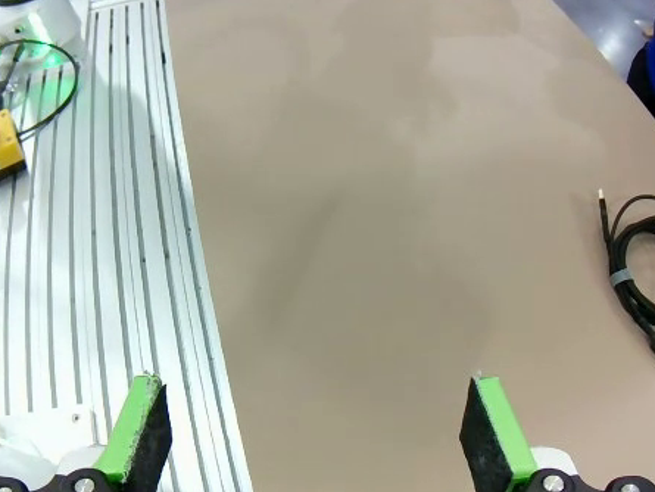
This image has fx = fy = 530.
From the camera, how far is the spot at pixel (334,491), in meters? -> 0.356 meters
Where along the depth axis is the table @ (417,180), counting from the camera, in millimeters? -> 515 millimeters
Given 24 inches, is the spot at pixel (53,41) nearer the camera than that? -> nope
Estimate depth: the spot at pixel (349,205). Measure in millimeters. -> 492 millimeters
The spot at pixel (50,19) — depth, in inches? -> 30.2 inches
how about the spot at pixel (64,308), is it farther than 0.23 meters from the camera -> yep
